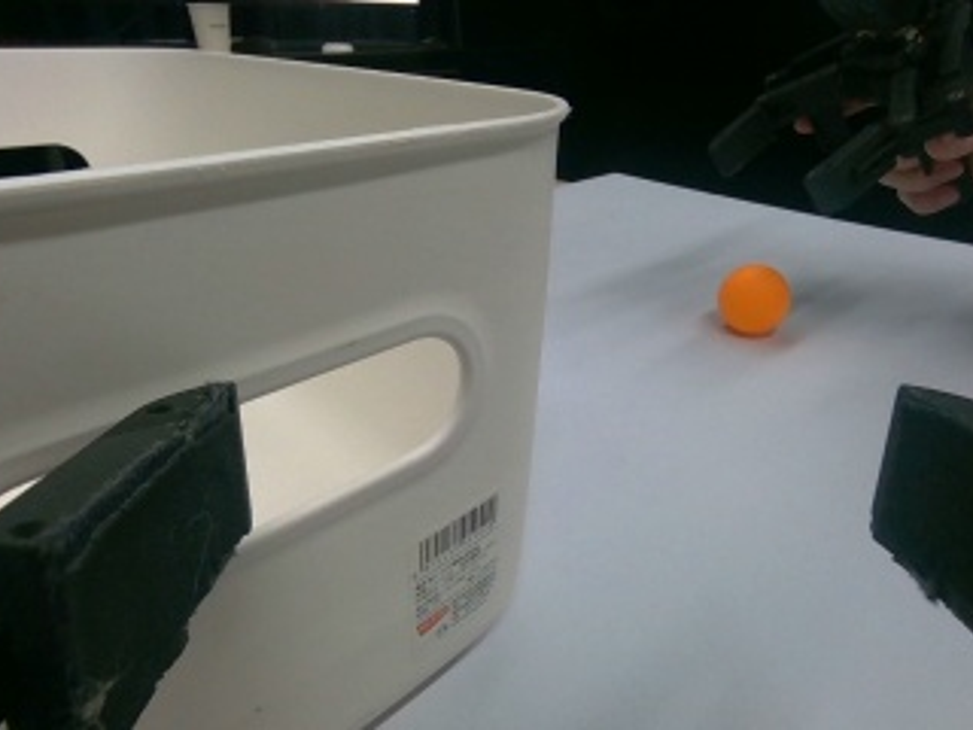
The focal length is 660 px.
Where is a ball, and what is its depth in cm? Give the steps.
Position in the image: (752, 302)
Opposite edges: (719, 299), (792, 299)
Size in the image = 792 - 719 = 73 px
True size ~ 4.0 cm
Distance from the camera = focal length * true size / size in the image = 660 * 4.0 / 73 = 36.2 cm
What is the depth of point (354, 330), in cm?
12.2
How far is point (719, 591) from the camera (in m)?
0.22
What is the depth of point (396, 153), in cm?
11.4
